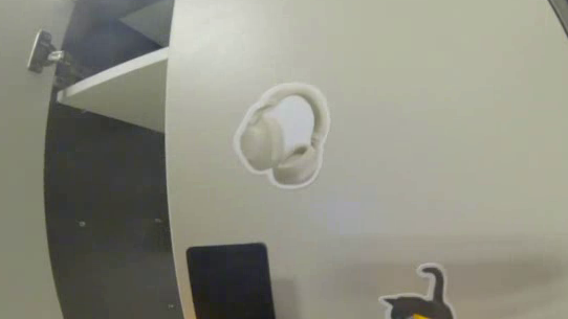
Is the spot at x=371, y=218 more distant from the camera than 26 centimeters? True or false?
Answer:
false
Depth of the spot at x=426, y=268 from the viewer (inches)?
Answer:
About 5.7 inches from the camera.
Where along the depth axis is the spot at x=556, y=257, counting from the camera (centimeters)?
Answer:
About 12.8 centimeters.
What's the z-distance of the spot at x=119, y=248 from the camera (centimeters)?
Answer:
Maybe 44.3 centimeters.
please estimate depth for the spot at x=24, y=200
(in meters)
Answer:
0.294 meters or so.
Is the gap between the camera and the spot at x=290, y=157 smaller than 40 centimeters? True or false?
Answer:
true
